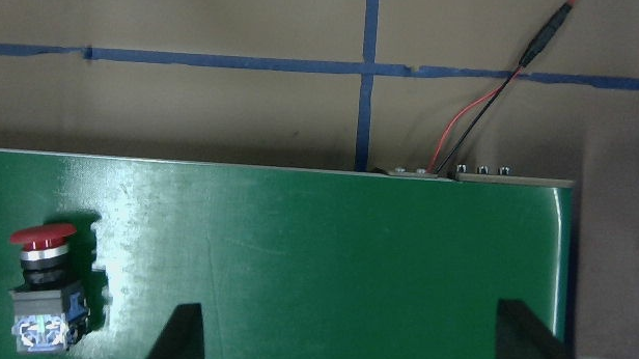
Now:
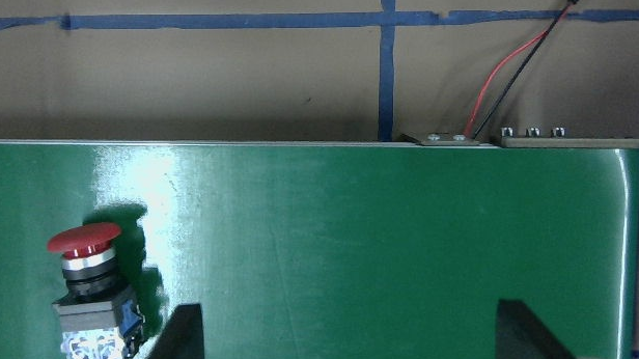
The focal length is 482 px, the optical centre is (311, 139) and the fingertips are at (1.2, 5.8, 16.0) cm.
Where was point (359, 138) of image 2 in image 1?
[335, 168]
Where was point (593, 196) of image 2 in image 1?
[532, 226]
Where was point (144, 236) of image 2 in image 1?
[96, 239]
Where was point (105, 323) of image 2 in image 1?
[53, 309]
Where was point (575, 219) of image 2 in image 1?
[516, 244]
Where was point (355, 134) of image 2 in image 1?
[334, 165]
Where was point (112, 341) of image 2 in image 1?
[58, 326]
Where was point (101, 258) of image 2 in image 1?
[55, 252]
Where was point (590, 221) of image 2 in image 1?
[529, 246]
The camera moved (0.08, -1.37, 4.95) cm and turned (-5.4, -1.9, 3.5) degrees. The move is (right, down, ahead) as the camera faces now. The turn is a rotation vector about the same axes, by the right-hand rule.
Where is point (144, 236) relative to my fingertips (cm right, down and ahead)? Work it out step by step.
Same point in image 1: (96, 239)
Lens distortion: small
Without the rotation = (96, 239) rotated by (5.4, 1.9, -3.5) degrees = (123, 203)
Disparity in y = 203 - 236 = -33 px
Pixels from centre = 203 - 139 = 64 px
Depth = (focal length * move down - pixels from centre * move ahead) / disparity = (482 * (-1.37) - 64 * 4.95) / (-33) = (-660.34 - 316.8) / (-33) = -977.14 / (-33) = 29.6 cm
Right of the camera = (x - centre x) * depth / focal length = (144 - 311) * 29.6 / 482 = -10.3 cm
Down from the camera = (y - centre y) * depth / focal length = (236 - 139) * 29.6 / 482 = 6.0 cm
Offset = (right, down, depth) - fingertips = (-10.3, 6.0, 29.6) - (1.2, 5.8, 16.0) = (-11.5, 0.2, 13.6) cm
Between the fingers? no
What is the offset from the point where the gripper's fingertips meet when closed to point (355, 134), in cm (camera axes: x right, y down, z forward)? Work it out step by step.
Same point in image 1: (334, 165)
Lens distortion: small
Without the rotation = (334, 165) rotated by (5.4, 1.9, -3.5) degrees = (350, 118)
Disparity in y = 118 - 134 = -16 px
Pixels from centre = 118 - 139 = -21 px
Depth = (focal length * move down - pixels from centre * move ahead) / disparity = (482 * (-1.37) - (-21) * 4.95) / (-16) = (-660.34 - (-103.95)) / (-16) = -556.39 / (-16) = 34.8 cm
Right of the camera = (x - centre x) * depth / focal length = (355 - 311) * 34.8 / 482 = 3.2 cm
Down from the camera = (y - centre y) * depth / focal length = (134 - 139) * 34.8 / 482 = -0.4 cm
Offset = (right, down, depth) - fingertips = (3.2, -0.4, 34.8) - (1.2, 5.8, 16.0) = (2.0, -6.2, 18.8) cm
Between the fingers? no
